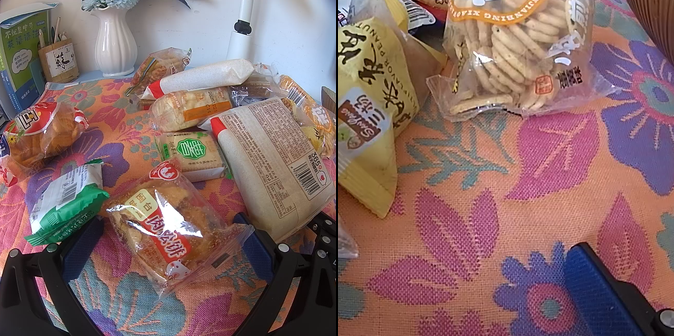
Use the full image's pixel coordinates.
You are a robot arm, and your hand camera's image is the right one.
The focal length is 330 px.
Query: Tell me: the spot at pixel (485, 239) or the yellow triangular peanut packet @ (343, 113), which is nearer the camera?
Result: the yellow triangular peanut packet @ (343, 113)
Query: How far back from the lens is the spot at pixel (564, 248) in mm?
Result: 121 millimetres
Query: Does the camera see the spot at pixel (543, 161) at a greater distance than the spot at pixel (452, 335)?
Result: yep
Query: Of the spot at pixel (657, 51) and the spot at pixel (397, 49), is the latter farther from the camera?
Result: nope
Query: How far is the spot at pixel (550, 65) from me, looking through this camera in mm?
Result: 128 millimetres
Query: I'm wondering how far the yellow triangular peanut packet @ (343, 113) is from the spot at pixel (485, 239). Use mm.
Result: 65 millimetres
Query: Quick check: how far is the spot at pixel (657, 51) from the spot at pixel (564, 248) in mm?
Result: 169 millimetres
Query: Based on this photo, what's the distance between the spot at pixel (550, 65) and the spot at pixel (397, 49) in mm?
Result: 60 millimetres
